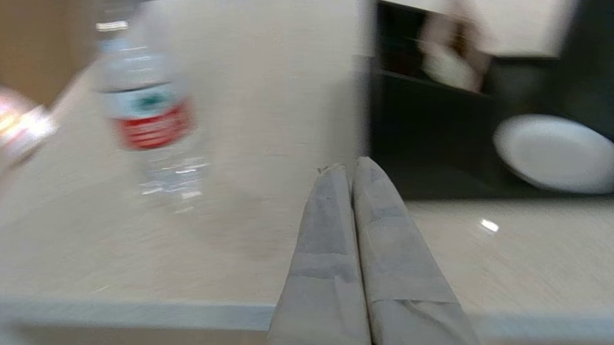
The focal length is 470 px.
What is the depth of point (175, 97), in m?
0.368
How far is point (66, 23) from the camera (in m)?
2.239
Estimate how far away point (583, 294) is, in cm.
33.4
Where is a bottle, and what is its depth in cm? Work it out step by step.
Location: (139, 83)
Opposite edges: (97, 87), (168, 58)
Apparent size = √((168 − 97)² + (87 − 58)²) = 77 px
True size ≈ 5.6 cm
Distance = focal length × true size / apparent size = 470 × 5.6 / 77 = 34.2 cm
